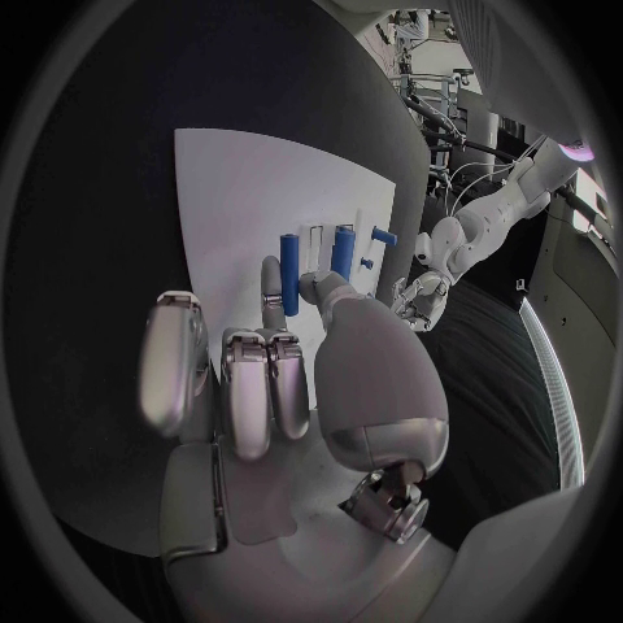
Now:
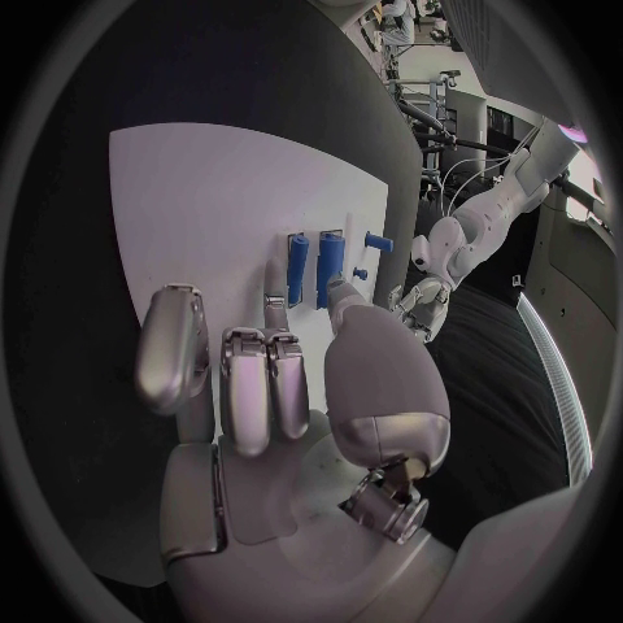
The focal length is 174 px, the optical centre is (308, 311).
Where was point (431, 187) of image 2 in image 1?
[439, 184]
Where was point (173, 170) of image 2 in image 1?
[224, 168]
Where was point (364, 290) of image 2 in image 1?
[368, 279]
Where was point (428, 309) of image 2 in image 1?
[428, 300]
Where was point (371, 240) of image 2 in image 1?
[378, 234]
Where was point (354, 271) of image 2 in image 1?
[362, 261]
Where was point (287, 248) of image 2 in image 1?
[309, 239]
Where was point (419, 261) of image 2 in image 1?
[422, 256]
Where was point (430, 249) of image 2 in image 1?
[432, 246]
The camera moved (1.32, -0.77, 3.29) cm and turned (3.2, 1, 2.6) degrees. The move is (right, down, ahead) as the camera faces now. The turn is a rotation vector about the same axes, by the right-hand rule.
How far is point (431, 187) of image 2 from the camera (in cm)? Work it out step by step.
Match in image 1: (439, 184)
Lens distortion: too large to triangulate
Depth by eye ≈ 107.9 cm
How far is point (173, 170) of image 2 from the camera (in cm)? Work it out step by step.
Match in image 1: (224, 168)
Lens distortion: too large to triangulate
Depth by eye ≈ 7.0 cm
